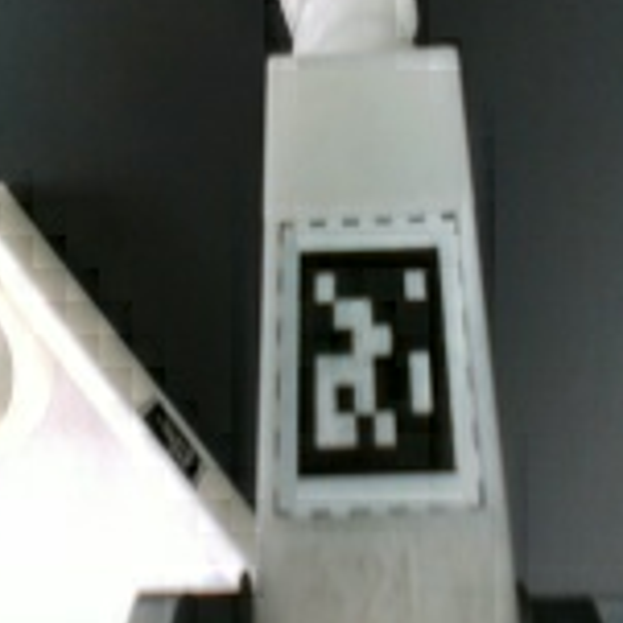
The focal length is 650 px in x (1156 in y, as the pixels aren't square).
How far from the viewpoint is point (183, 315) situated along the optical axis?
240 millimetres

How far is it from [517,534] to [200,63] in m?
0.152

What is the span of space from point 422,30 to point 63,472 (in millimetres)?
158

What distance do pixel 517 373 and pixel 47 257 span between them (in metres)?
0.171

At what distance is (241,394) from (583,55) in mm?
142

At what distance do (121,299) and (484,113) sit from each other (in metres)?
0.137

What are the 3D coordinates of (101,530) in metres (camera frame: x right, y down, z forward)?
(-0.077, 0.045, 0.242)

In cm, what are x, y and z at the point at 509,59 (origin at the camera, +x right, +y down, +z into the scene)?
(7.2, -5.1, 23.3)

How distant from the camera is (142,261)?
23.9cm

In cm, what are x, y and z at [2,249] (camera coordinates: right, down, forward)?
(-10.1, -1.1, 21.8)

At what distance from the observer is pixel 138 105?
238 millimetres

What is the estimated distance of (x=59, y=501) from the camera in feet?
0.794

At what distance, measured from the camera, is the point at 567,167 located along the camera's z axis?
0.234 metres

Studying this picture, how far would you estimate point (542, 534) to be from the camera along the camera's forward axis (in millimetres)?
241

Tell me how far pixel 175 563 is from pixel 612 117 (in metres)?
0.184

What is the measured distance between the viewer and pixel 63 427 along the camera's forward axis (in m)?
0.241

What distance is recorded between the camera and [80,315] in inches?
8.97

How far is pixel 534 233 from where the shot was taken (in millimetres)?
235
